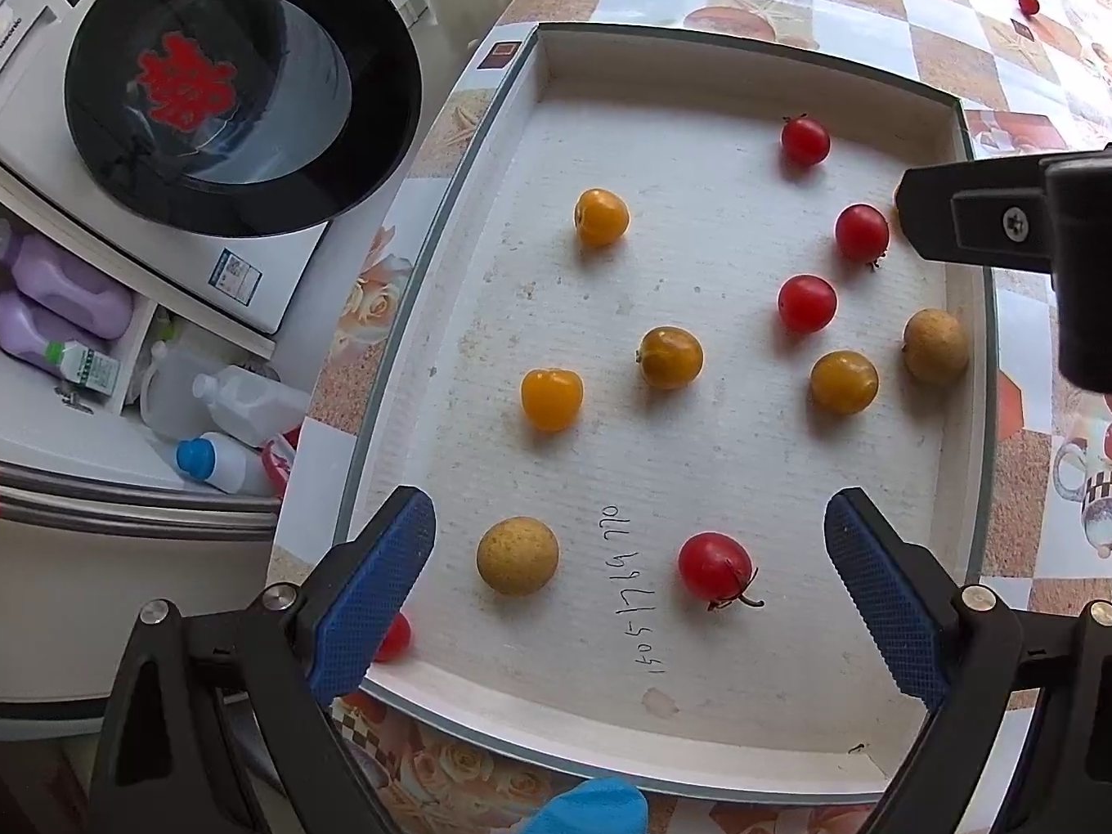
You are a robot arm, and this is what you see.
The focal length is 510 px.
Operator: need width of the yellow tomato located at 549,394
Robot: about 0.020 m
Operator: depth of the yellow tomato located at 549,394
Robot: about 0.165 m
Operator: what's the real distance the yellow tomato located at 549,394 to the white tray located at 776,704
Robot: about 0.139 m
